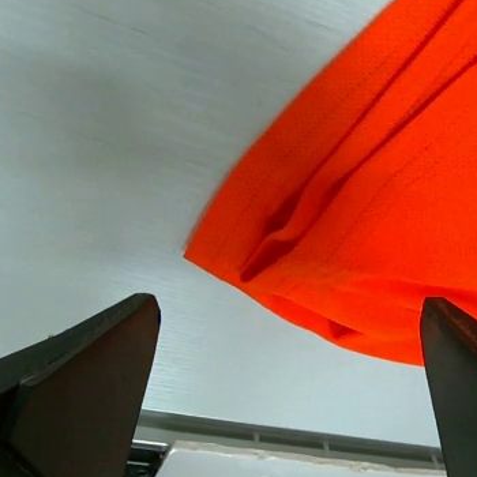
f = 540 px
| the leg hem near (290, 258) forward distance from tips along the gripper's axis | 5.5 centimeters. |
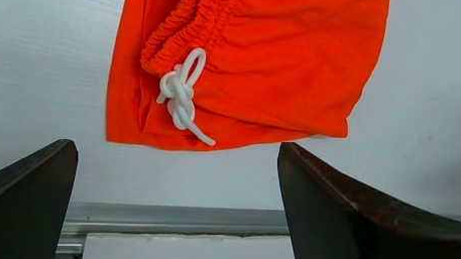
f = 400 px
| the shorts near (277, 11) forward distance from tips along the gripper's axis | 19.5 centimeters. |
